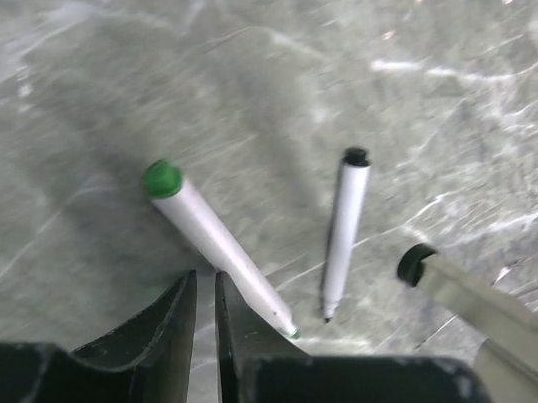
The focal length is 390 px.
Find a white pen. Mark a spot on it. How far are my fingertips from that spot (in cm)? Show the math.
Where the fingertips would meet: pixel (204, 280), depth ≈ 14.9 cm
White pen: pixel (355, 165), depth ≈ 15.1 cm
Forward = object depth − fingertip depth = 15.1 − 14.9 = 0.2 cm
Right of the fingertips ≈ 5.9 cm
Down from the fingertips ≈ -4.4 cm
Distance = √(forward² + right² + down²) = √(0.2² + 5.9² + (-4.4)²) = 7.4 cm
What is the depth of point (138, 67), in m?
0.110
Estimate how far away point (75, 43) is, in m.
0.101
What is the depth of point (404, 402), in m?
0.031
